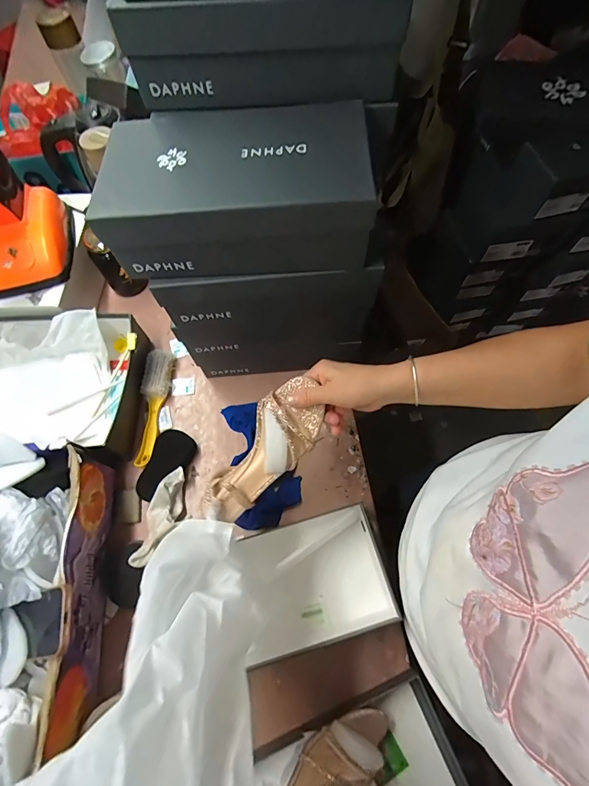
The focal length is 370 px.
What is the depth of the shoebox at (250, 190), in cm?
44.4
